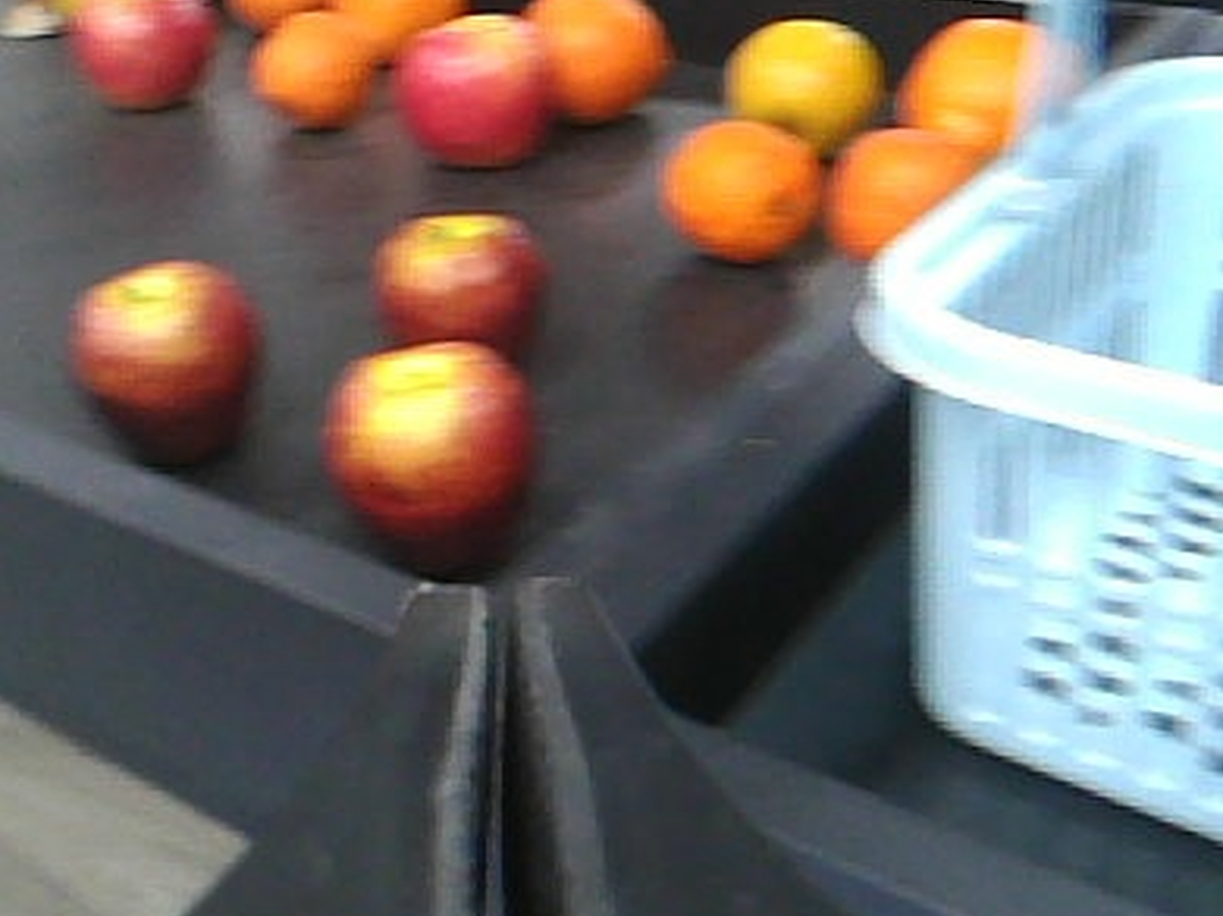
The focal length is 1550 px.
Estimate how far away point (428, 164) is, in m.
0.978
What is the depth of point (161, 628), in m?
0.505
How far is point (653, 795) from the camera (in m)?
0.086
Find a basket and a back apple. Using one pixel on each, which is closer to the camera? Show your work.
Basket: pixel (1202, 459), depth ~ 36.9 cm
Back apple: pixel (459, 280), depth ~ 65.4 cm
Comparison: 36.9 < 65.4
Closer: basket
